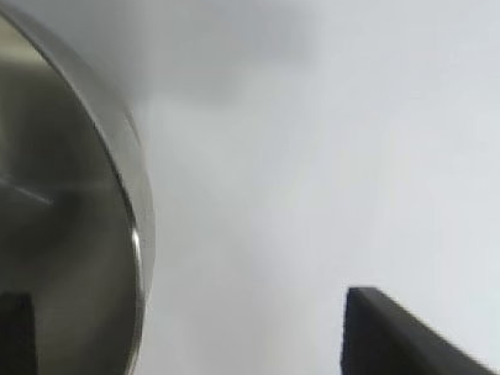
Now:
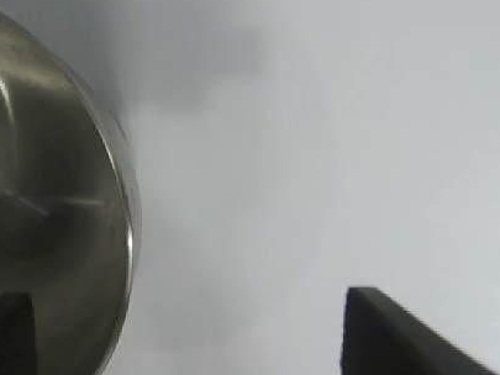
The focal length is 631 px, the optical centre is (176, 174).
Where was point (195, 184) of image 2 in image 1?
[214, 159]
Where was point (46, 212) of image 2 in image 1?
[47, 202]
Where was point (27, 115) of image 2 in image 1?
[16, 93]
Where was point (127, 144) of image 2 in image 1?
[133, 119]
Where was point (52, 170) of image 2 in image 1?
[50, 155]
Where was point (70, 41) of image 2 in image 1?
[58, 2]
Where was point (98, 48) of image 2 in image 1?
[90, 8]
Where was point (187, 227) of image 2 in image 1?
[207, 209]
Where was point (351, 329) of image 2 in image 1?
on the gripper
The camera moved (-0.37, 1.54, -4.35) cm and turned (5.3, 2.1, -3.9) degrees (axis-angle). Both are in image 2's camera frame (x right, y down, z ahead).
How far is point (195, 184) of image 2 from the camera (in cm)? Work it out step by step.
In image 1: (214, 159)
Lens distortion: small
With the camera's turn undone = (214, 159) rotated by (-5.3, -2.1, 3.9) degrees = (190, 219)
Parallax in y = 219 - 184 = 35 px
Pixels from centre = 219 - 174 = 45 px
Depth = (focal length · move down - pixels from centre · move ahead) / parallax = (631 · 1.54 - 45 · (-4.35)) / 35 = (971.74 - (-195.75)) / 35 = 1167.49 / 35 = 33.4 cm
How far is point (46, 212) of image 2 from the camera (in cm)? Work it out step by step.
In image 1: (47, 202)
Lens distortion: small
With the camera's turn undone = (47, 202) rotated by (-5.3, -2.1, 3.9) degrees = (18, 252)
Parallax in y = 252 - 212 = 40 px
Pixels from centre = 252 - 174 = 78 px
Depth = (focal length · move down - pixels from centre · move ahead) / parallax = (631 · 1.54 - 78 · (-4.35)) / 40 = (971.74 - (-339.3)) / 40 = 1311.04 / 40 = 32.8 cm
